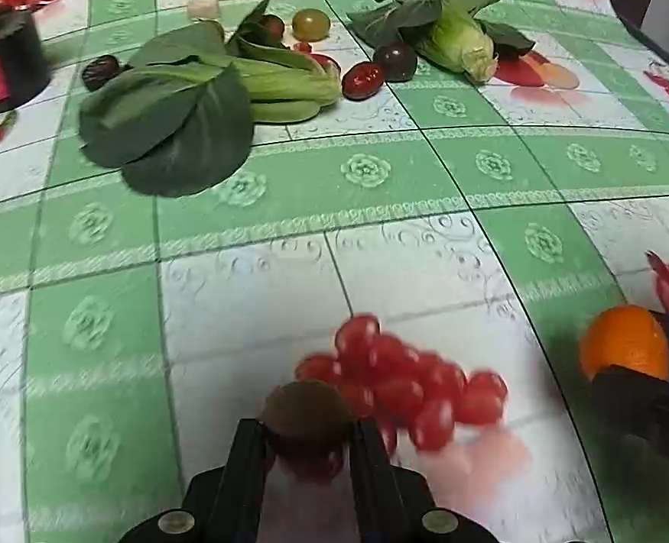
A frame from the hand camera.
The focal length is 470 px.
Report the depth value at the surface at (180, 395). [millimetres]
I'd estimate 146 mm.
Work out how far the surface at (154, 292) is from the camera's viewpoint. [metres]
It's about 0.169 m away.
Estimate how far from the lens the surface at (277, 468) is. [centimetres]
Looks like 13.5 cm.
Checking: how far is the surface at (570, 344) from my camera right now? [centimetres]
The camera is 16.9 cm from the surface at (570, 344).
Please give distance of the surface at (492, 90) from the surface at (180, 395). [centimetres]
Roughly 25.5 cm in a straight line.
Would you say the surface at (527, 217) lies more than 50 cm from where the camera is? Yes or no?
no
